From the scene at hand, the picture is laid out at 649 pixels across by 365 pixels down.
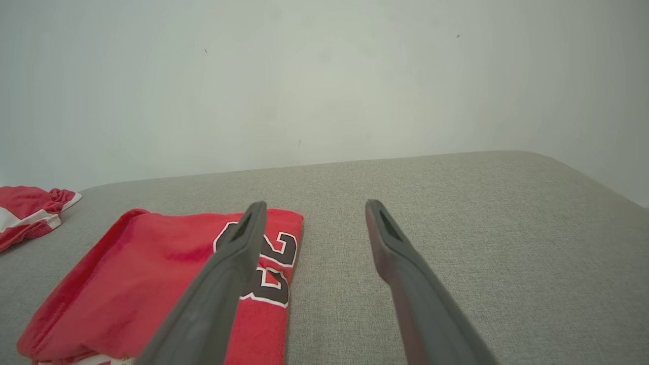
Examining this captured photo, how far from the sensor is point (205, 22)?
1.815ft

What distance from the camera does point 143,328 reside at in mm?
183

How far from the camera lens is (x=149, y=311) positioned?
0.191m

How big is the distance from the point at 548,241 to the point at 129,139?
949 mm

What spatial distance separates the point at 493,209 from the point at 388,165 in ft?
0.616

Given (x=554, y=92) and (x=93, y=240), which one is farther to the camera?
(x=554, y=92)

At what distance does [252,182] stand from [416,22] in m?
0.481

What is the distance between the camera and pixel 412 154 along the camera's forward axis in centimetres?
65.4

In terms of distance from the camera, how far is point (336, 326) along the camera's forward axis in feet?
0.642

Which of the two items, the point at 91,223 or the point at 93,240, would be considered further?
the point at 91,223

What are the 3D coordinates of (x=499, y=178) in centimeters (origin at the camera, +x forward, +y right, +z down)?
(35.6, 25.4, -3.4)

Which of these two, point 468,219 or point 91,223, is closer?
point 468,219

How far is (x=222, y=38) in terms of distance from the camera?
0.566 m

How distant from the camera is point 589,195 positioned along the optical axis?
0.303 meters

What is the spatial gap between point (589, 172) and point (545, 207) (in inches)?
21.81

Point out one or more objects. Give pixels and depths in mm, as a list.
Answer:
- folded garment (152, 264): 228 mm

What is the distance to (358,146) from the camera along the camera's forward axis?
658 mm

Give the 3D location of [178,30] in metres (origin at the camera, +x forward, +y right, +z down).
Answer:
(0.565, -0.341, -0.401)
